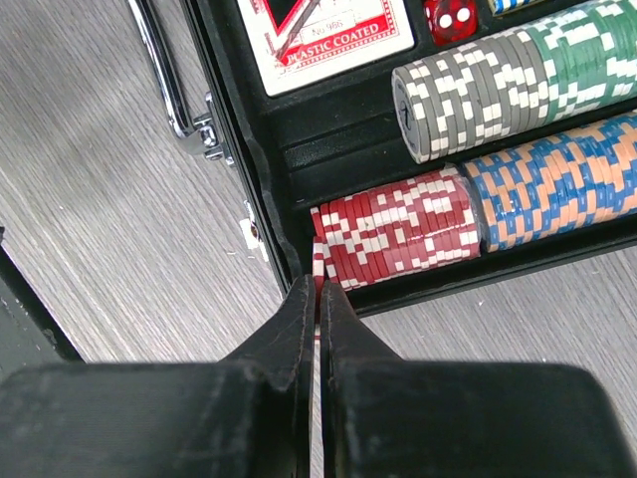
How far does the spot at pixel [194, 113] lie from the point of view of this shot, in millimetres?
219 millimetres
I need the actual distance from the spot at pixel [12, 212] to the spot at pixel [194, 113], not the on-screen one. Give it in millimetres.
123 millimetres
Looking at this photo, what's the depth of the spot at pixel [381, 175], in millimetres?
196 millimetres
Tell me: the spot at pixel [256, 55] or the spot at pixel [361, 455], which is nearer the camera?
the spot at pixel [361, 455]
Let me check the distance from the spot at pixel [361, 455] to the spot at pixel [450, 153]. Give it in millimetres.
169 millimetres
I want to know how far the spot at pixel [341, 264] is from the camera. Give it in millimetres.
175 millimetres
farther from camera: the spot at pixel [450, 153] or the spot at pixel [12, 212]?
the spot at pixel [12, 212]
